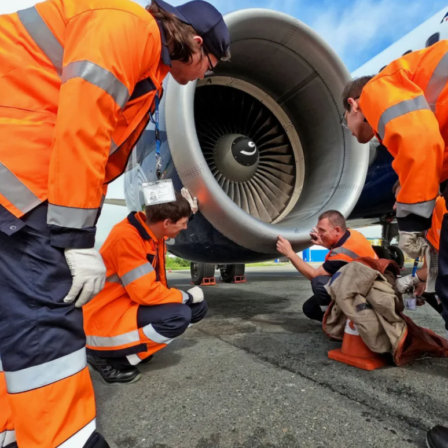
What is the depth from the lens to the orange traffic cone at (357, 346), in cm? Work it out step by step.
Edge pixels: (342, 340), (385, 365)
Real size across the line of sight: about 25.2 cm
Size in pixels = sqrt((385 - 342)^2 + (365 - 340)^2) = 50 px
Focal length: about 350 px
Distance = focal length * real size / size in pixels = 350 * 25.2 / 50 = 176.4 cm
